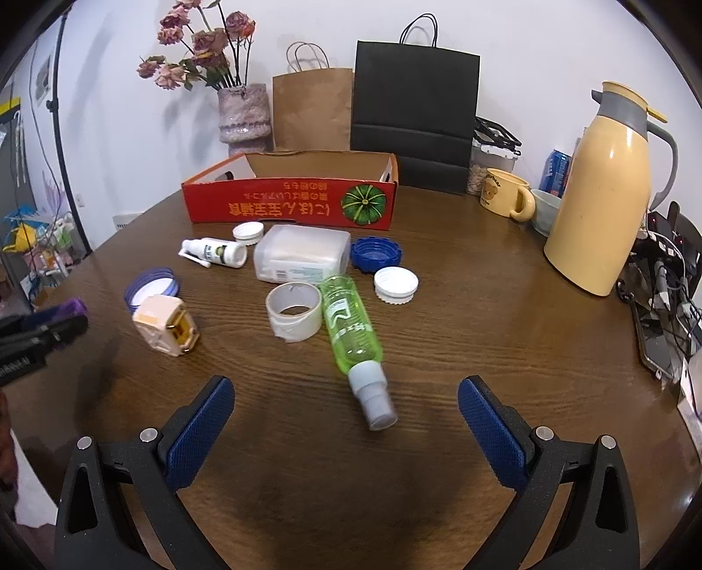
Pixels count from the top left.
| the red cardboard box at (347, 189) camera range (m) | 0.32 |
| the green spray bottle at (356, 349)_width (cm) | 3 |
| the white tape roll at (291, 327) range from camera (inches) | 8 |
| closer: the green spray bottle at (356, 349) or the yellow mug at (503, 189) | green spray bottle |
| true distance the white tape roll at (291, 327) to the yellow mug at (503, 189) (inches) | 18 |
